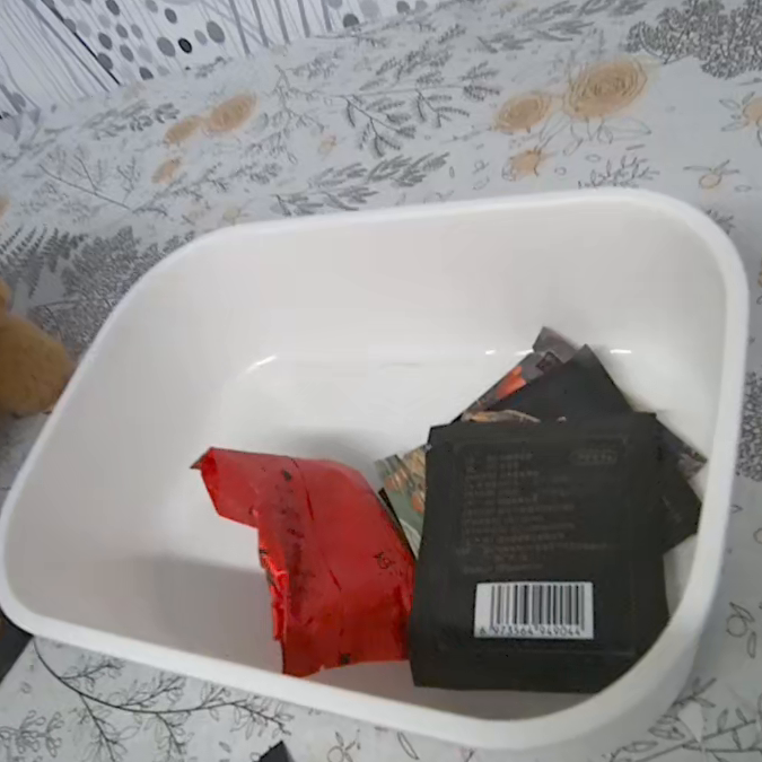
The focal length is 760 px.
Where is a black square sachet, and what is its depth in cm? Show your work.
Pixel: (542, 559)
Endpoints: (538, 421), (538, 690)
Span in pixels = 690 - 421 = 269 px
Actual span ≈ 8.3 cm
Depth = focal length × actual span / span in pixels = 760 × 8.3 / 269 = 23.4 cm
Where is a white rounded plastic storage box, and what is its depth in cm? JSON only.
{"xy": [308, 338], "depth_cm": 33.8}
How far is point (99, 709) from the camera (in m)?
0.296
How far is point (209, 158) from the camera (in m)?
0.488
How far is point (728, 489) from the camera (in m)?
0.175
